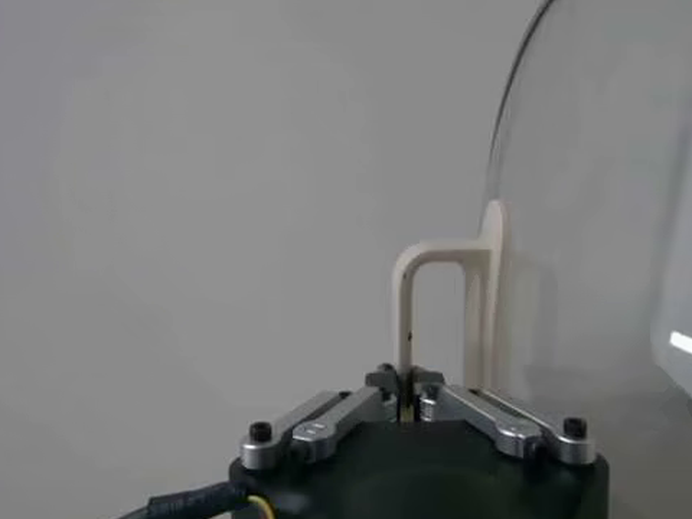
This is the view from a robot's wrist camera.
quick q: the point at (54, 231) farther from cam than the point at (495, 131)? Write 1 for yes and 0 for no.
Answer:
1
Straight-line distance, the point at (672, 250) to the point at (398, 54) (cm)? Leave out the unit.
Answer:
36.8
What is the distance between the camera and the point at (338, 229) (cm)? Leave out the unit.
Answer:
58.7
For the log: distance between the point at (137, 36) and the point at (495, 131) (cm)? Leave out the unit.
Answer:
44.2
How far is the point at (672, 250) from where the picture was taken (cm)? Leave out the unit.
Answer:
48.5
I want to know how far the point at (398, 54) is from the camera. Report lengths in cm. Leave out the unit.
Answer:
52.6
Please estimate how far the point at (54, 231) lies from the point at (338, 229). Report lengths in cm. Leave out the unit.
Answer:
40.2
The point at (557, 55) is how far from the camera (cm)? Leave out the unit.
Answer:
49.4
